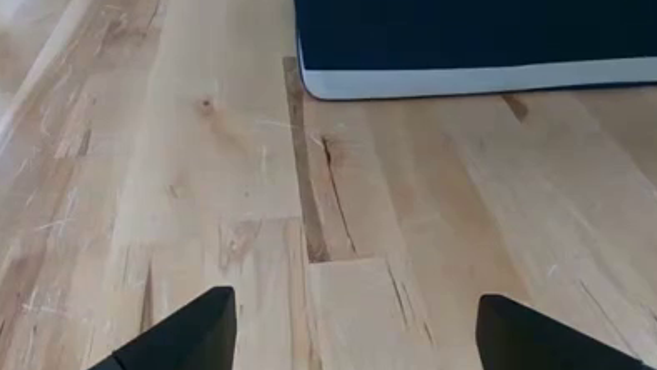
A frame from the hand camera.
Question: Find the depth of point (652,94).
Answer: 13.5 inches

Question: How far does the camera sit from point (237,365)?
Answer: 7.7 inches

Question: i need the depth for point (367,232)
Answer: 9.8 inches

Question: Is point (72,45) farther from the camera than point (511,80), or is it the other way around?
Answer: point (72,45)

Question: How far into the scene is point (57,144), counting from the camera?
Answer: 12.1 inches

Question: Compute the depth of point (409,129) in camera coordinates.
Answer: 12.3 inches

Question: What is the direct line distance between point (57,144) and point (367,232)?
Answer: 7.5 inches

